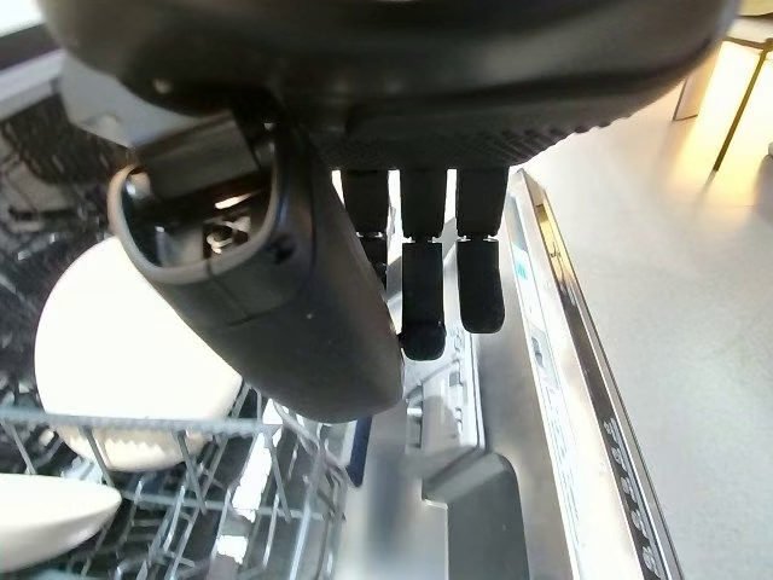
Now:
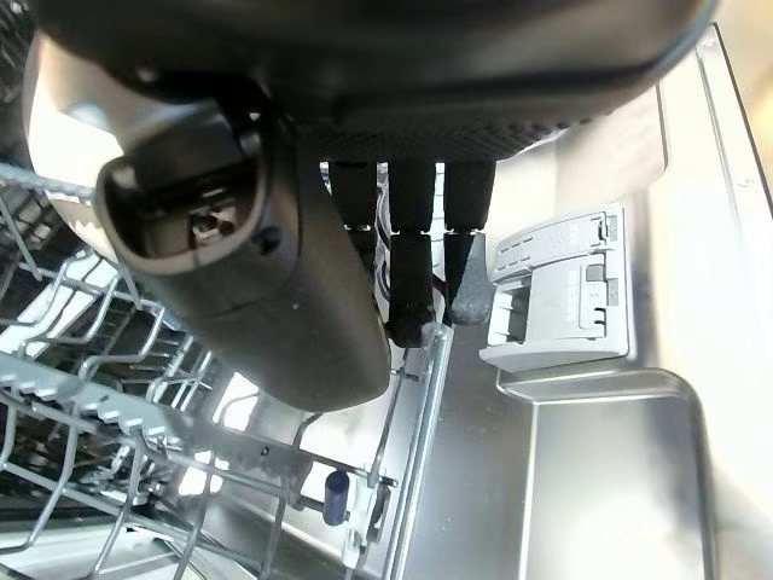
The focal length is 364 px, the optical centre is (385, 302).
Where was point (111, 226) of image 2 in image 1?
moved
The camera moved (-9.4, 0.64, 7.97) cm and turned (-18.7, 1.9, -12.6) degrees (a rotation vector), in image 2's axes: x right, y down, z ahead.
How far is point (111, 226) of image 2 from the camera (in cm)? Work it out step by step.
Same point in image 1: it moved, so can't triangulate
Estimated depth ~ 5.3 cm
